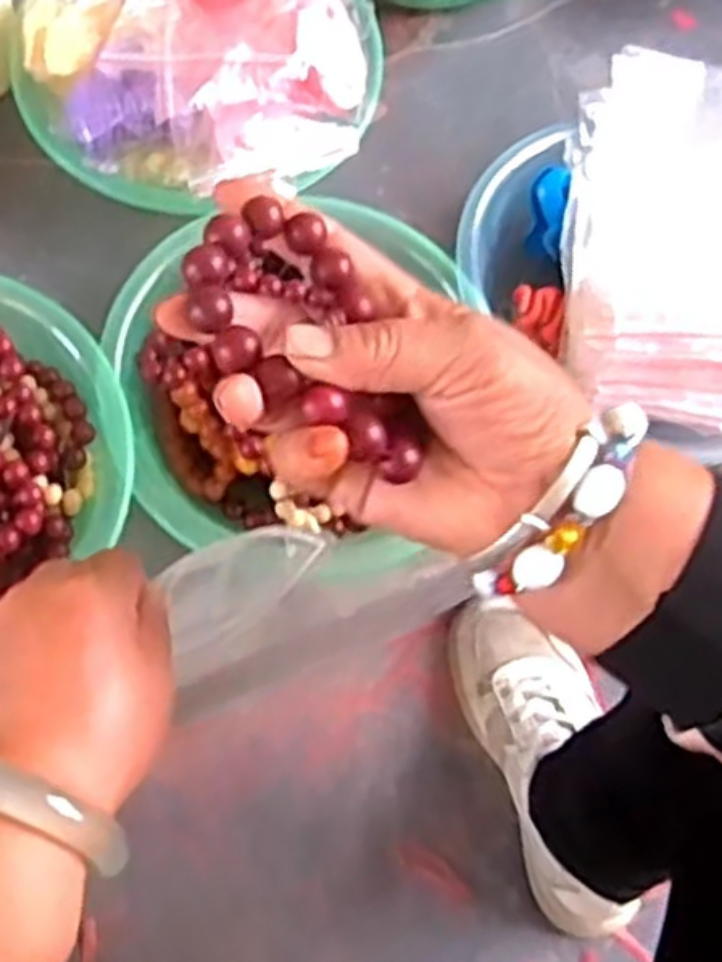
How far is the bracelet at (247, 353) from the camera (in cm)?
32.1
